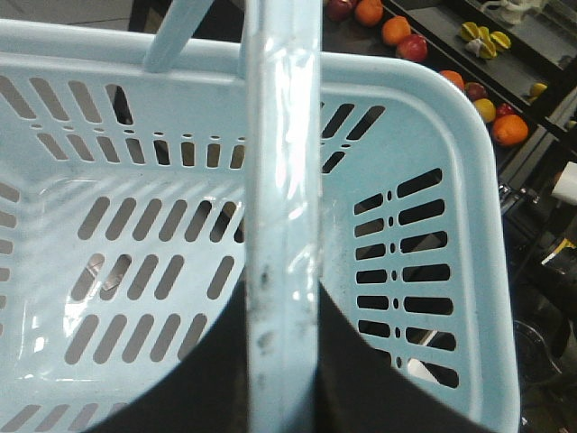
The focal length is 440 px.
(1) From where this photo was taken, how far away is the surface at (127,135)?
Solution: Around 268 mm
(2) depth of the shopping basket at pixel (450,109)
Solution: Around 213 mm
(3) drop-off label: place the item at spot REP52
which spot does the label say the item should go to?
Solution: spot REP52
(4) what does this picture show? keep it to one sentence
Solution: it's a close view down into an empty plastic basket, with what looks like colourful fruit in the background.
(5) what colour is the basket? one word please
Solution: blue
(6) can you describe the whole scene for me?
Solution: a pale plastic basket with slotted sides and a slotted bottom fills most of the view, and it looks empty. its handle runs down the middle, close to the camera and out of focus. behind it at the top right there are round red, orange and yellow things that look like fruit on a dark surface.
(7) The surface at (145,404) and the surface at (453,280): which is further from the camera?
Solution: The surface at (453,280)
(8) From this vantage point, how far off is the surface at (424,216)?
Solution: Around 258 mm
